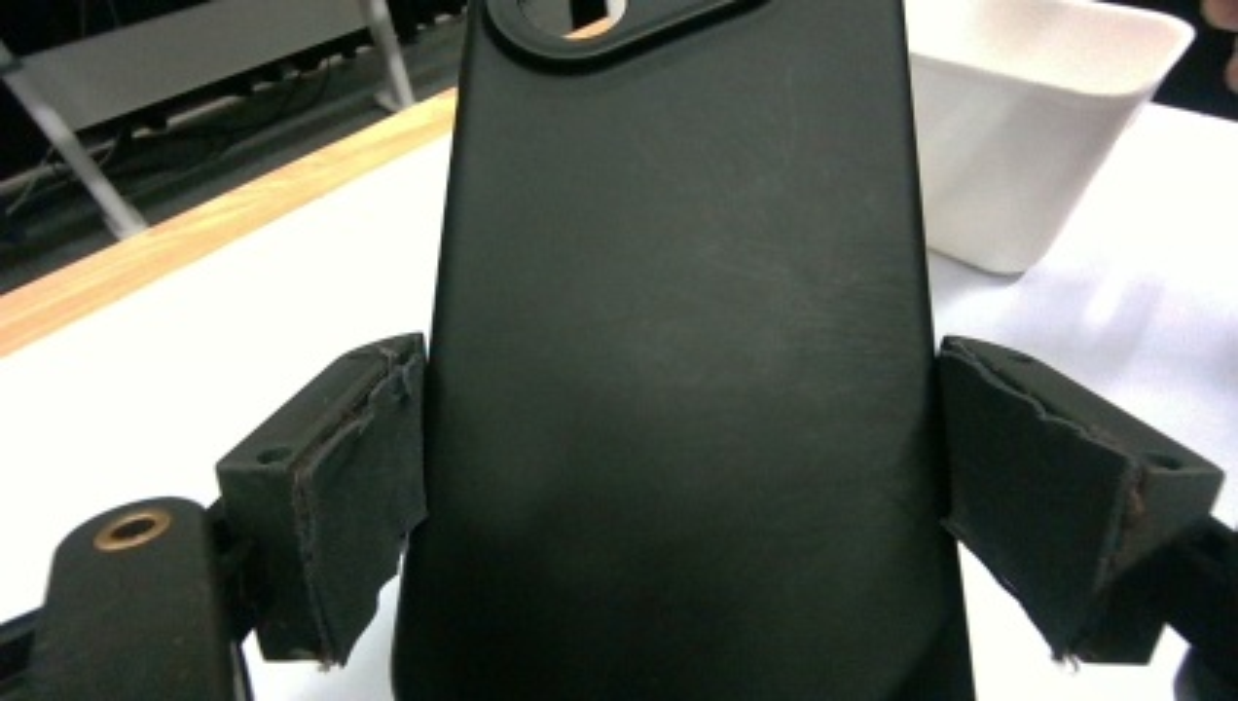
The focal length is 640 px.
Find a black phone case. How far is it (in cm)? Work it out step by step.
Position in the image: (681, 544)
Endpoints: (433, 350), (932, 350)
Span in pixels = 932 - 433 = 499 px
True span: about 6.7 cm
Distance from the camera = focal length * true span / span in pixels = 640 * 6.7 / 499 = 8.6 cm
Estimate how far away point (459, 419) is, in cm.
8.2
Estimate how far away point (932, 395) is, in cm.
8.5
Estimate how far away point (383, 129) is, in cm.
48.4
